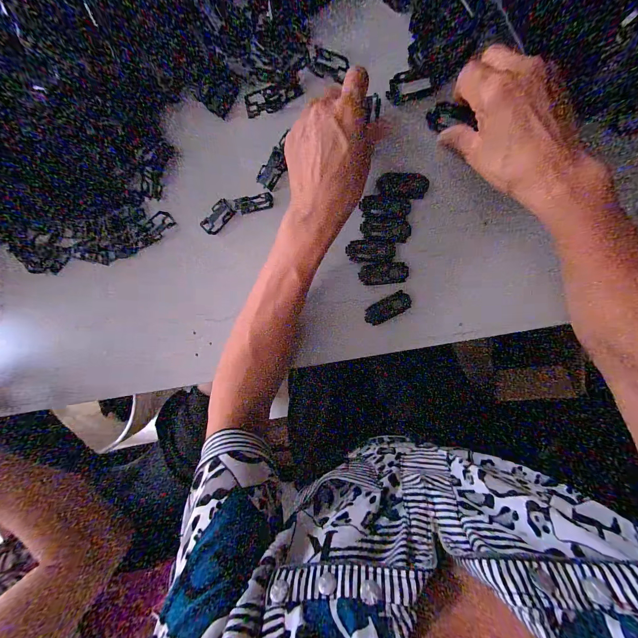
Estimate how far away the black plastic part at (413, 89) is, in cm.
27.7
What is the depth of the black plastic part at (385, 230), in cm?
29.7
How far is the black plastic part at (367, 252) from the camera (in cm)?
29.8
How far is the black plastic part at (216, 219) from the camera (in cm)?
31.5
